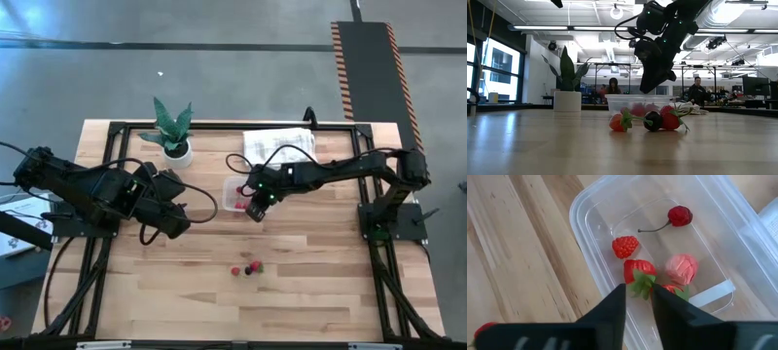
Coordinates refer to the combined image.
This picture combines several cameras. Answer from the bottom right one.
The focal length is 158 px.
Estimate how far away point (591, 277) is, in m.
0.19
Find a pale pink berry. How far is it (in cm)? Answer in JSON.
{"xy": [681, 268], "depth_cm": 14.4}
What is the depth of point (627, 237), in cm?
16.6
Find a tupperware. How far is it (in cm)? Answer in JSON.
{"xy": [594, 208], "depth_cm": 14.7}
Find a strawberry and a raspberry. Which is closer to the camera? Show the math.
Strawberry: at (639, 272), depth ≈ 12.8 cm
Raspberry: at (624, 246), depth ≈ 16.3 cm
Compare the depths: 12.8 < 16.3
Closer to the camera: strawberry
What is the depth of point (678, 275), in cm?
14.4
